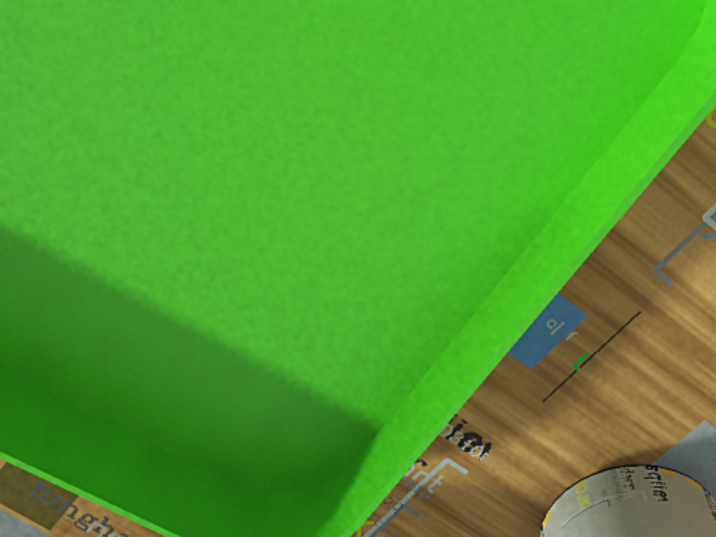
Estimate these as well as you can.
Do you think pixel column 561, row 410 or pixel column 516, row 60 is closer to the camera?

Looking at pixel column 561, row 410 and pixel column 516, row 60, the camera sits closer to pixel column 516, row 60.

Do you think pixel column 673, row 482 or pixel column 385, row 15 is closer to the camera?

Looking at pixel column 673, row 482 and pixel column 385, row 15, the camera sits closer to pixel column 385, row 15.

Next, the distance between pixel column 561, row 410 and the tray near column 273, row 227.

Between pixel column 561, row 410 and the tray near column 273, row 227, the distance is 4 inches.

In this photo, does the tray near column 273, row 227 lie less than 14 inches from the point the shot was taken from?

yep

